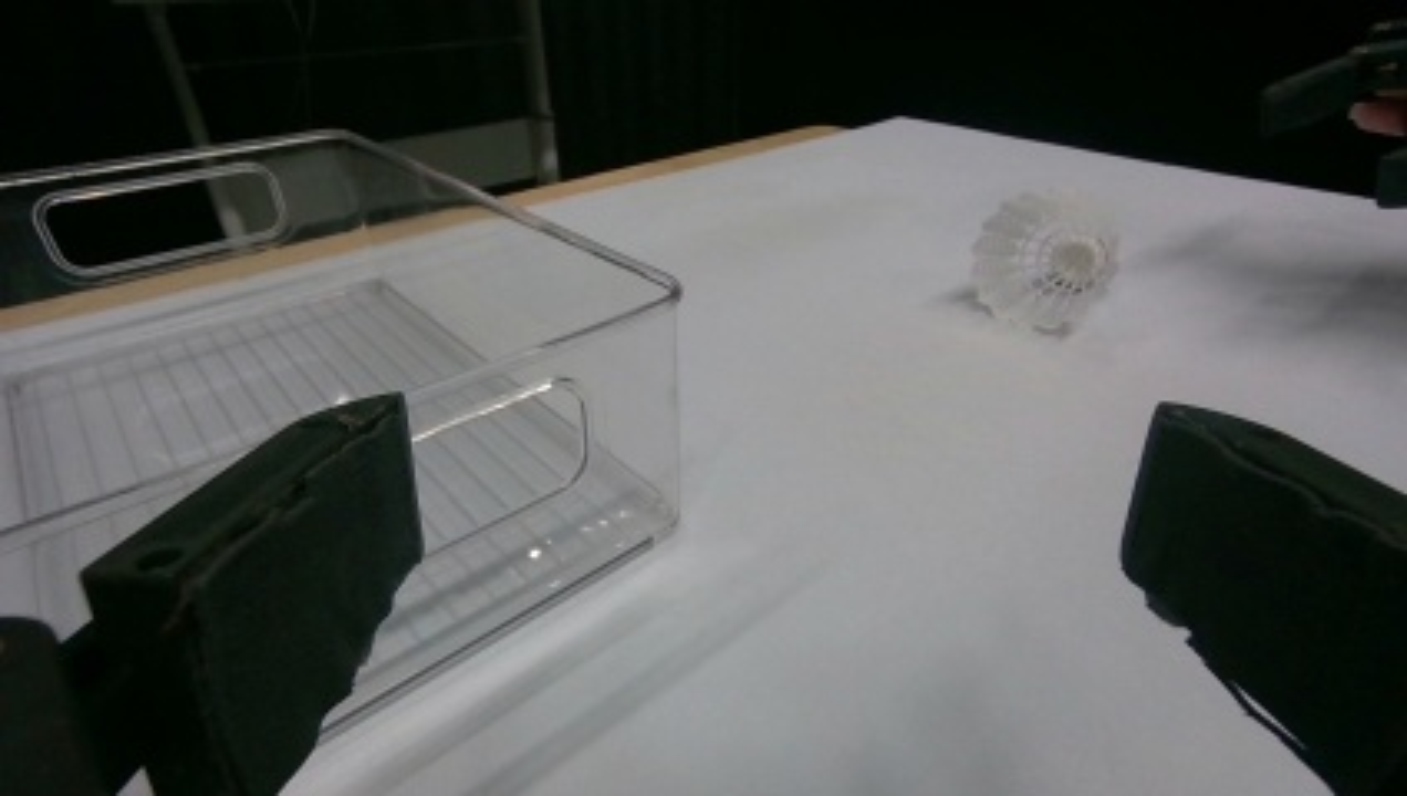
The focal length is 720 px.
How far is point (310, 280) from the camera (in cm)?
37.5
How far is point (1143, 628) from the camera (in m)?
0.190
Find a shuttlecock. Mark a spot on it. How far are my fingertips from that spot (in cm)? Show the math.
Where the fingertips would meet: at (765, 446), depth ≈ 11.4 cm
Shuttlecock: at (1046, 243), depth ≈ 33.1 cm
Ahead = object depth - fingertip depth = 33.1 - 11.4 = 21.7 cm
Right of the fingertips ≈ 14.9 cm
Down from the fingertips ≈ -7.9 cm
Straight-line distance = sqrt(ahead^2 + right^2 + down^2) = sqrt(21.7^2 + 14.9^2 + (-7.9)^2) = 27.5 cm
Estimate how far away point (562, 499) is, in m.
0.183
